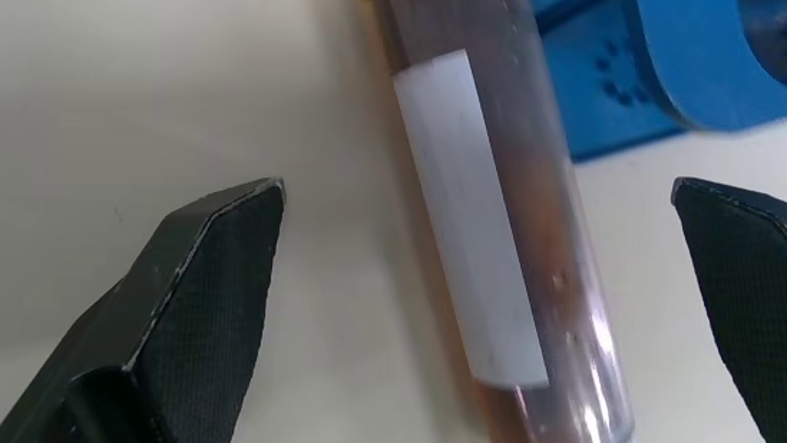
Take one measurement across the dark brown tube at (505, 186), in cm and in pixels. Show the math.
Physical span ≈ 2.9 cm
Edge pixels: (426, 203), (572, 172)
Span in pixels = √((572 − 426)² + (203 − 172)²) = 149 px
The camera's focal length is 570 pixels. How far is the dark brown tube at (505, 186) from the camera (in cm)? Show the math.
Distance from the camera = focal length × physical span ÷ span in pixels = 570 × 2.9 ÷ 149 = 11.1 cm
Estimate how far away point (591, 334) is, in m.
0.109
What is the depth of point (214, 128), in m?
0.105
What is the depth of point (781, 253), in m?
0.071
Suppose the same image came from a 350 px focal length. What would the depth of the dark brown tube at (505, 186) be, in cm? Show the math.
Distance from the camera = focal length × physical span ÷ span in pixels = 350 × 2.9 ÷ 149 = 6.8 cm
